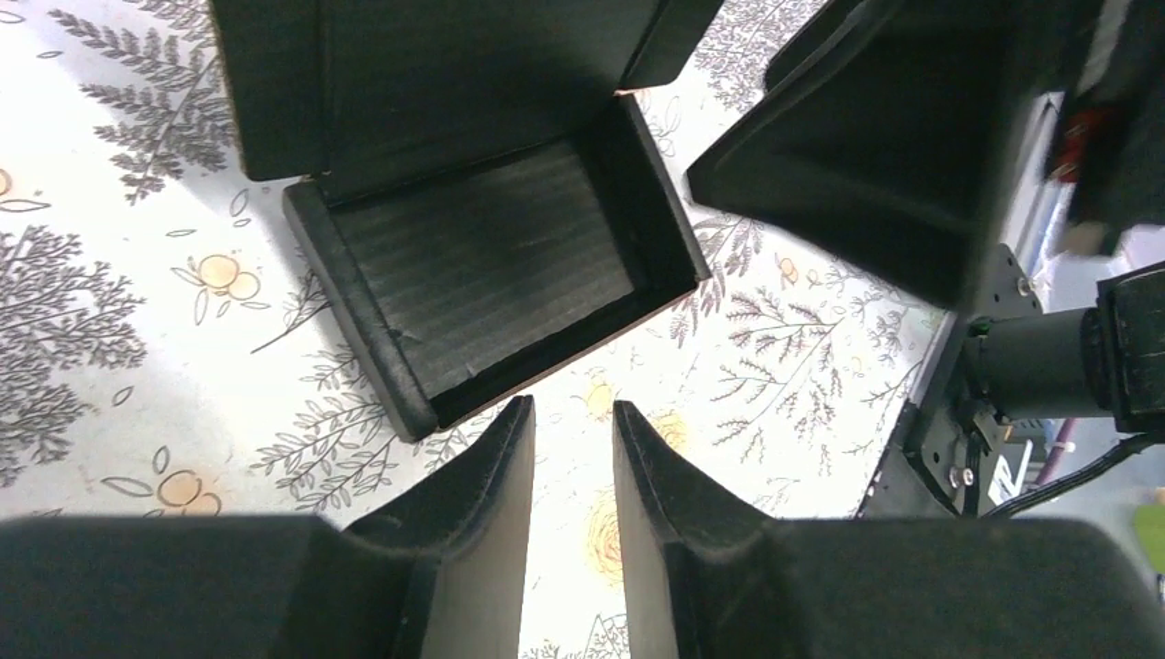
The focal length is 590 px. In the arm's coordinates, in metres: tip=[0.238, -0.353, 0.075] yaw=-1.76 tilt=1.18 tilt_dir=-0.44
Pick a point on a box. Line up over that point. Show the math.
Box: pixel (491, 227)
Where the gripper would land: (478, 427)
Offset right in the image ~ -0.001 m
Offset up in the image ~ 0.071 m
Image right, in the arm's axes = (cos(yaw), sin(yaw)) = (cos(-1.76), sin(-1.76)) = (-0.188, -0.982)
Image up, in the arm's axes = (-sin(yaw), cos(yaw)) = (0.982, -0.188)
Move = offset right * image right + offset up * image up = -0.001 * (-0.188, -0.982) + 0.071 * (0.982, -0.188) = (0.070, -0.012) m
New position = tip + move = (0.238, -0.353) + (0.070, -0.012) = (0.308, -0.365) m
Distance to move = sqrt(0.070**2 + (-0.012)**2) = 0.071 m
Lined up already (within 0.02 m)? 0.071 >= 0.02, so no
